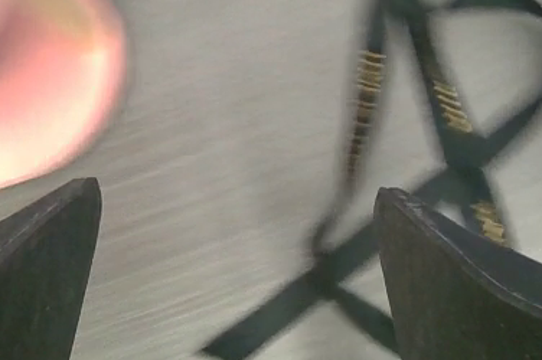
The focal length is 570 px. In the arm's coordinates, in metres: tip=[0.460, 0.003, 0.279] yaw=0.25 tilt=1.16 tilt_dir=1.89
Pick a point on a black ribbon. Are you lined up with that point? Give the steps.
Black ribbon: pixel (459, 186)
Spot straight below the gripper: (290, 259)
Offset right in the picture ≈ 0.119 m
Offset up in the picture ≈ 0.050 m
Picture right, in the arm's axes = (cos(yaw), sin(yaw)) = (cos(0.25), sin(0.25)) = (0.969, 0.247)
Picture up, in the arm's axes = (-sin(yaw), cos(yaw)) = (-0.247, 0.969)
Move = offset right × picture right + offset up × picture up = 0.119 × (0.969, 0.247) + 0.050 × (-0.247, 0.969) = (0.103, 0.078) m
Goal = tip + move = (0.460, 0.003) + (0.103, 0.078) = (0.563, 0.081) m
Length of the move = √(0.103² + 0.078²) = 0.129 m
Lined up (within 0.02 m)? 0.129 ≥ 0.02, so no
